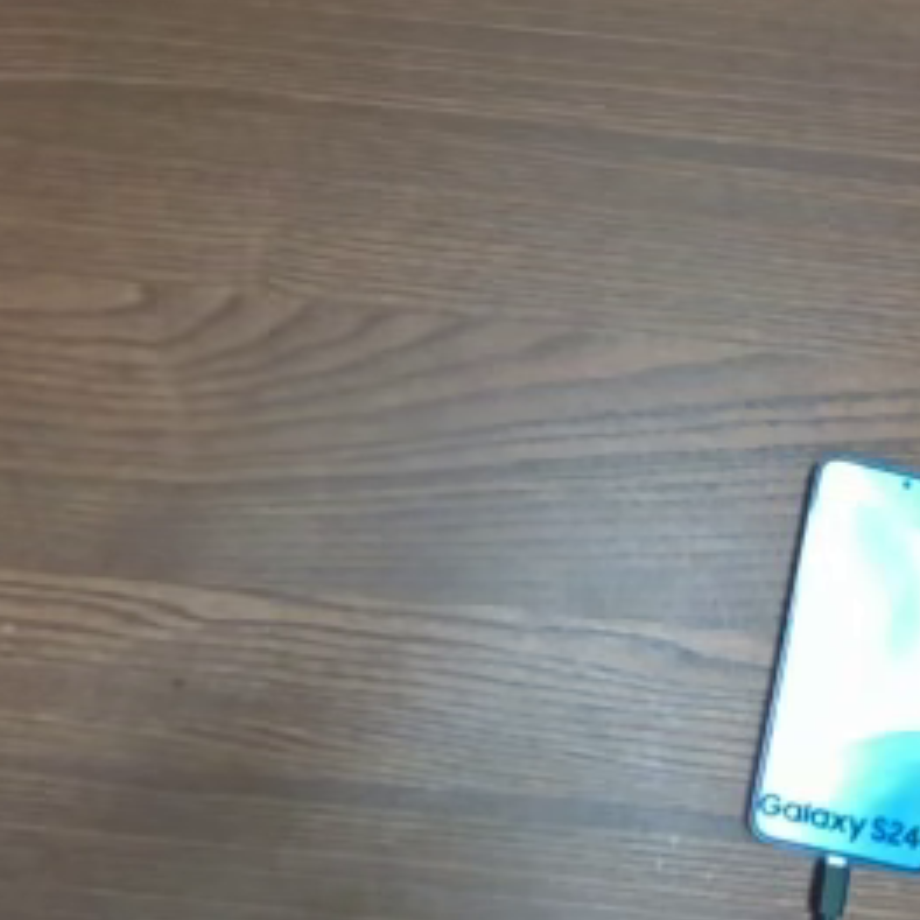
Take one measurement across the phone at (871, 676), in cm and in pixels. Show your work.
True size ≈ 15.6 cm
Edges: (838, 855), (909, 473)
Apparent size = √((909 - 838)² + (855 - 473)²) = 389 px
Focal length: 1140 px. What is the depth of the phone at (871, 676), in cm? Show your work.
Distance = focal length · true size / apparent size = 1140 · 15.6 / 389 = 45.7 cm
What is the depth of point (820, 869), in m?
0.445
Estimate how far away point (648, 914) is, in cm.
44.2
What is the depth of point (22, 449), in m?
0.452
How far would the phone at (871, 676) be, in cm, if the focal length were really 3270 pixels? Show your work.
Distance = focal length · true size / apparent size = 3270 · 15.6 / 389 = 131.1 cm
